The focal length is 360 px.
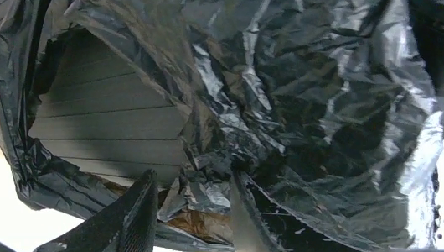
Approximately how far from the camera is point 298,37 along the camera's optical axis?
104mm

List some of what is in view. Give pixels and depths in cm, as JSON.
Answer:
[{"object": "trash bags", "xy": [302, 81], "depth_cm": 11.0}]

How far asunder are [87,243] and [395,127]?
3.50 inches

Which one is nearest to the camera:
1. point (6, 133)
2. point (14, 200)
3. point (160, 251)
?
point (6, 133)

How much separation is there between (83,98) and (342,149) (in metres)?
0.114

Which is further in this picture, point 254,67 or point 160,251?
point 160,251

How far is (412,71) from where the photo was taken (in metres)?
0.101

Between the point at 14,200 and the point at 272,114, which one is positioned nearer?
the point at 272,114

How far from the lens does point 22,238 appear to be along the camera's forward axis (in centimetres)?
27.6

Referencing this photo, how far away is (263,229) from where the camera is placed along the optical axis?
0.290ft

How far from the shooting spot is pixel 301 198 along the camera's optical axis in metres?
0.132

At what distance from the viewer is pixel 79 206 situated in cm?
18.2

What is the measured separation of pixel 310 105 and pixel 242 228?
4.2cm

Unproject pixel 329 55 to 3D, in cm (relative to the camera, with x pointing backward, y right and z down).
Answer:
(-10.4, 3.0, -2.0)

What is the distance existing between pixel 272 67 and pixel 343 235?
0.234 ft

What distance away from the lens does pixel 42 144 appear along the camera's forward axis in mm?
185

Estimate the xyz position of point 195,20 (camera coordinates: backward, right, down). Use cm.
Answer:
(-10.7, -0.8, -3.1)

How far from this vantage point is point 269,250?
7.3cm
